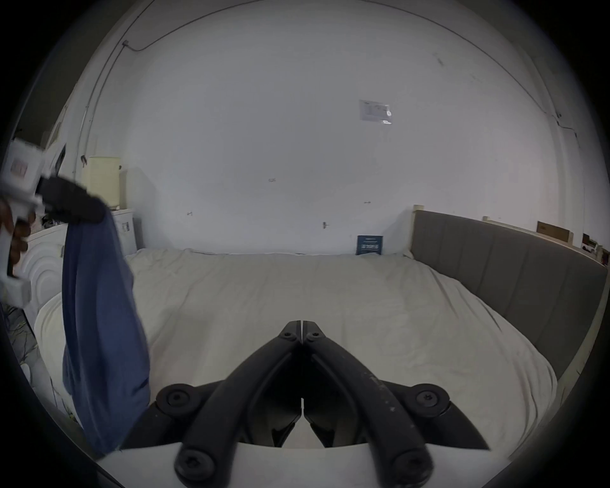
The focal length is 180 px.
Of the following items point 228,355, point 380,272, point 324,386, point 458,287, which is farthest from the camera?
point 380,272

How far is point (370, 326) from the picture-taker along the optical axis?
44.6 cm

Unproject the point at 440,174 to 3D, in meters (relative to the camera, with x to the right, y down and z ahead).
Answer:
(0.996, -0.516, 1.017)

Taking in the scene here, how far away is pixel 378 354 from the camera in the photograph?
1.148 ft

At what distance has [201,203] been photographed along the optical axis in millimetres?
1140

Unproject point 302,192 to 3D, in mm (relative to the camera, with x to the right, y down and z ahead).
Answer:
(-15, -329, 1104)

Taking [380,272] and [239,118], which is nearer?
[380,272]

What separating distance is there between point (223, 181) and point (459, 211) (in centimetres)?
178.2

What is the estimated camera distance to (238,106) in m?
0.961

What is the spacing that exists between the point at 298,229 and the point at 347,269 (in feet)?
1.479

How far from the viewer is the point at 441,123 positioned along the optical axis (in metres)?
0.909

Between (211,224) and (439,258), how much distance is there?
1.415 metres

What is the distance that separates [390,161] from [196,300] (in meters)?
1.297

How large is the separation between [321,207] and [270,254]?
0.432 meters

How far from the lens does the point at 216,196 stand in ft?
3.691

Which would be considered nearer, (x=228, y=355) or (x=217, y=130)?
(x=228, y=355)

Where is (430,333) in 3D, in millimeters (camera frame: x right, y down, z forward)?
(340, 244, 376)

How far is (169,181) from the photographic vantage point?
3.619 feet

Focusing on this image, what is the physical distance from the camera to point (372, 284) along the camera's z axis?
0.685 m

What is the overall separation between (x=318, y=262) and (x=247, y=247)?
0.530 meters

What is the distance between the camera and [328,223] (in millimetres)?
1146

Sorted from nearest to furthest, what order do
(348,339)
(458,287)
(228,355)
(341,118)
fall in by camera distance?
(228,355)
(348,339)
(458,287)
(341,118)
